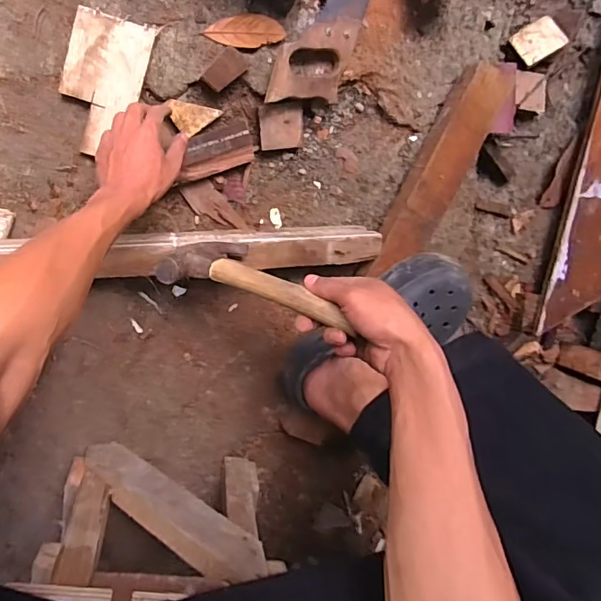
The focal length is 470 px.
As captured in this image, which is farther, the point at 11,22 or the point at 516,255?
the point at 516,255

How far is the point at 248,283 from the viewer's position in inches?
19.74

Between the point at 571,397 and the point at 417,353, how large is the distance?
0.500 m

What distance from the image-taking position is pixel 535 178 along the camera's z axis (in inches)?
29.00

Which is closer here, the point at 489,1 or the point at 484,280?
the point at 489,1

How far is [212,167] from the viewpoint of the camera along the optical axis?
60.8 centimetres

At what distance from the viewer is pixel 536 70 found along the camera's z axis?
2.240 feet

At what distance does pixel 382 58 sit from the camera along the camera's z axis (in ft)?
2.048

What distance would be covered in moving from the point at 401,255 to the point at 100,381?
467 millimetres

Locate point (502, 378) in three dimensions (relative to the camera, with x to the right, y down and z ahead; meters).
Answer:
(0.191, 0.067, 0.534)

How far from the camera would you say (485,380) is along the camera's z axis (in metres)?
0.531

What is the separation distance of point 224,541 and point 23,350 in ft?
1.276

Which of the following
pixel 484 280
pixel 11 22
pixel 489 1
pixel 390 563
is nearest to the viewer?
pixel 390 563

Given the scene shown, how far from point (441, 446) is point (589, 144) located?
533mm

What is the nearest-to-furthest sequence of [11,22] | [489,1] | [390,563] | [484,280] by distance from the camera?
[390,563] < [11,22] < [489,1] < [484,280]

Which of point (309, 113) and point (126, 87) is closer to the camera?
point (126, 87)

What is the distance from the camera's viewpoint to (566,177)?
731 mm

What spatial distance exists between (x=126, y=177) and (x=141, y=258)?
138 millimetres

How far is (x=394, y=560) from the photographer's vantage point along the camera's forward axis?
0.380m

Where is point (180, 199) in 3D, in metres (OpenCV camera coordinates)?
(-0.172, -0.147, 0.638)

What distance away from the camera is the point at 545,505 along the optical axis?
1.401ft

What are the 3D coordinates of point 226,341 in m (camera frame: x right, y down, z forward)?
(-0.114, 0.051, 0.703)

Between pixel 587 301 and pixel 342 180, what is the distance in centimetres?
39.4
